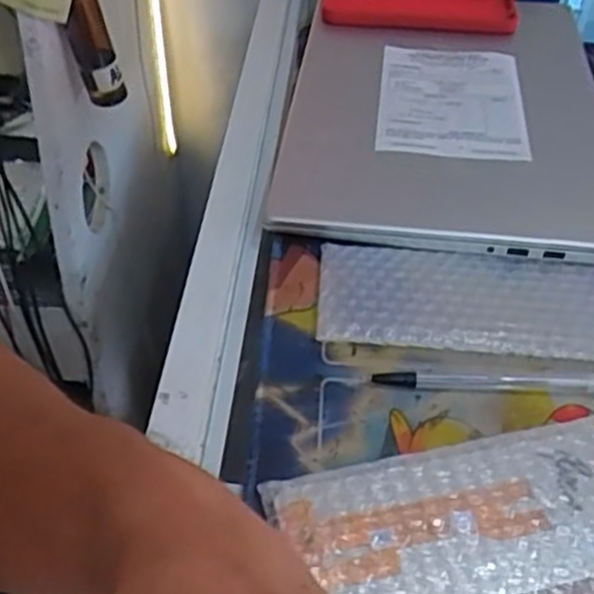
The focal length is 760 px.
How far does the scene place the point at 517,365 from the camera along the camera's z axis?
0.39 meters

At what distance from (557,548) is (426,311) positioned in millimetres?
142

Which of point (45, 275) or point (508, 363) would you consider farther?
point (45, 275)

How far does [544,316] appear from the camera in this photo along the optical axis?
407 mm

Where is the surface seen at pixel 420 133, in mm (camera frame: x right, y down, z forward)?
(84, -111, 518)

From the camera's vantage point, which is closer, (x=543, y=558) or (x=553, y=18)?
(x=543, y=558)

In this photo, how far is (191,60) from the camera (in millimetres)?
1128

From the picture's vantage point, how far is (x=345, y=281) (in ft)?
1.39

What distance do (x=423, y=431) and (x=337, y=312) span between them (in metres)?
0.08

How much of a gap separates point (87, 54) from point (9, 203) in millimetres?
173

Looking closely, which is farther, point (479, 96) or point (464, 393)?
point (479, 96)

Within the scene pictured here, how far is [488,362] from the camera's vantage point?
0.39 m

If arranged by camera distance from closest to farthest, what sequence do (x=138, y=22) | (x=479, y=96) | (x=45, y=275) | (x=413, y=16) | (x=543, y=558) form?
(x=543, y=558)
(x=479, y=96)
(x=413, y=16)
(x=45, y=275)
(x=138, y=22)

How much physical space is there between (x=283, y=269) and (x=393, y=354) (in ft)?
0.31

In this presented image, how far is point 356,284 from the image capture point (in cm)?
42.2

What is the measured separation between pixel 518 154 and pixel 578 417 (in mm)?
205

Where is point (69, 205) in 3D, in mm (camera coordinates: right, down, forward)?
(-226, -90, 773)

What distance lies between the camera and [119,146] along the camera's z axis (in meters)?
0.91

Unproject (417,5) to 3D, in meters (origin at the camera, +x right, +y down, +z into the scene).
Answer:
(0.104, -0.250, 0.661)

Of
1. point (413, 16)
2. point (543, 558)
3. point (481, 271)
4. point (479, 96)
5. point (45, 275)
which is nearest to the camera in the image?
point (543, 558)

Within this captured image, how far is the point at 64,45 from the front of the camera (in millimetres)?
703

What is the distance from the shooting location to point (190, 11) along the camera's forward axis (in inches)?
42.22

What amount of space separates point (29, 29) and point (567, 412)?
545mm
